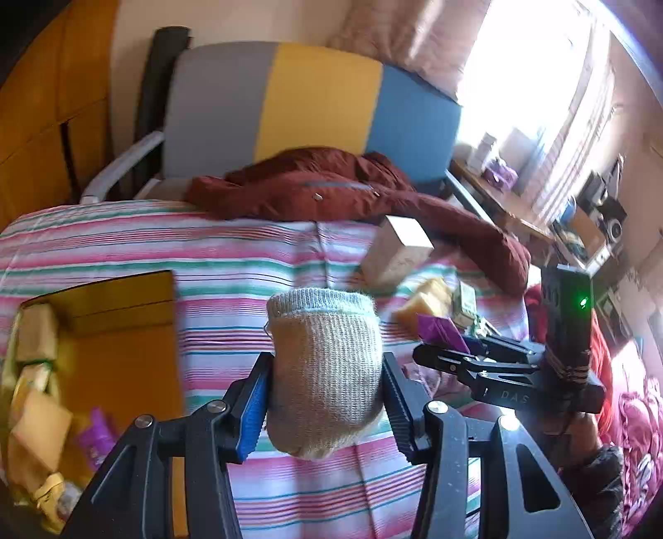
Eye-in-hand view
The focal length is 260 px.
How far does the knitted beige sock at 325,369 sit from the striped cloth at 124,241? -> ~39.7 centimetres
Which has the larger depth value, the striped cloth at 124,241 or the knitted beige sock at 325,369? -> the striped cloth
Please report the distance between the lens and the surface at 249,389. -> ~8.5 centimetres
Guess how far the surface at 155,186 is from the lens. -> ~74.8 centimetres
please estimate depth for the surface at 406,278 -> ~34.9 centimetres
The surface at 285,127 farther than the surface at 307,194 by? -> ~36.4 centimetres
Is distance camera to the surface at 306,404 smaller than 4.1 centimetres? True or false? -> false
